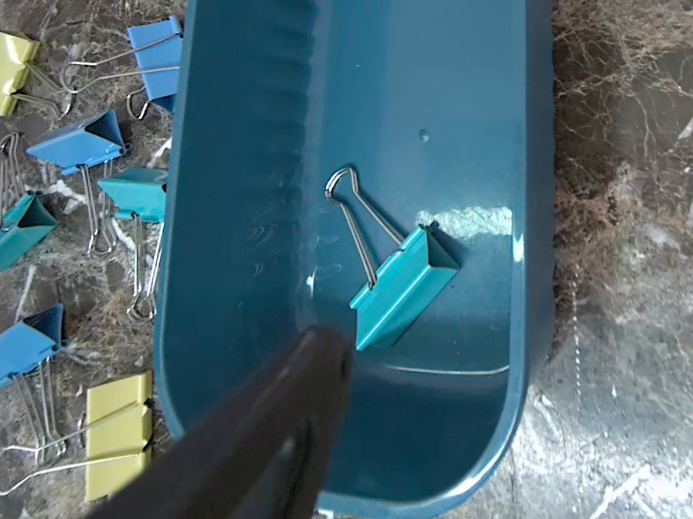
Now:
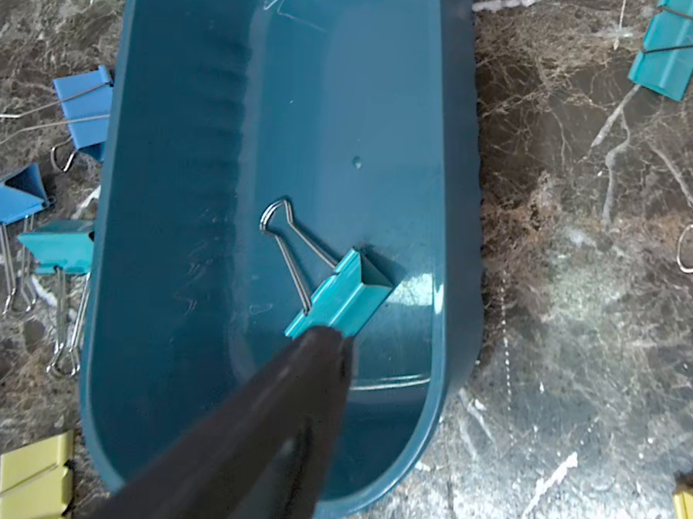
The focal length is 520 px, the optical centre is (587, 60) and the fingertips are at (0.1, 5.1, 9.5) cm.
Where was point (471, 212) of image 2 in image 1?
[545, 200]
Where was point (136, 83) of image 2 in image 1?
[204, 38]
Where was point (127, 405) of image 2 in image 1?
[197, 363]
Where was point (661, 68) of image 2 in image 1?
out of view
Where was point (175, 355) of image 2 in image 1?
[243, 318]
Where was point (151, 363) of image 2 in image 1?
[220, 323]
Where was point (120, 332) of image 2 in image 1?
[190, 290]
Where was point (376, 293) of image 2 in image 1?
[442, 275]
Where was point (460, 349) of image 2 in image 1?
[536, 346]
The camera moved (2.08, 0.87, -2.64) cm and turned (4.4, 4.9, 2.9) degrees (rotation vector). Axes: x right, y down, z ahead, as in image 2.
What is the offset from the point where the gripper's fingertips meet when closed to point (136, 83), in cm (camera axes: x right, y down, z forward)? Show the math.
Match in image 1: (204, 38)
Lens distortion: small, but non-square pixels can throw off triangulation
Estimated depth ≈ 24.4 cm
Right of the camera = (x − centre x) × depth / focal length = (136 − 587) × 24.4 / 520 = -21.2 cm
Down from the camera = (y − centre y) × depth / focal length = (83 − 60) × 24.4 / 520 = 1.1 cm
From the fingertips = (right, down, depth) − fingertips = (-21.2, 1.1, 24.4) − (0.1, 5.1, 9.5) = (-21.3, -4.0, 14.9) cm
If I closed now, would that point be between the fingertips? no
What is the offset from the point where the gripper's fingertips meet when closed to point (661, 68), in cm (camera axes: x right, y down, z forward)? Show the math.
Match in image 1: out of view, so can't triangulate
Estimated depth ≈ 23.7 cm
Right of the camera = (x − centre x) × depth / focal length = (661 − 587) × 23.7 / 520 = 3.4 cm
Down from the camera = (y − centre y) × depth / focal length = (68 − 60) × 23.7 / 520 = 0.4 cm
From the fingertips = (right, down, depth) − fingertips = (3.4, 0.4, 23.7) − (0.1, 5.1, 9.5) = (3.3, -4.7, 14.2) cm
If I closed now, would that point be between the fingertips? no
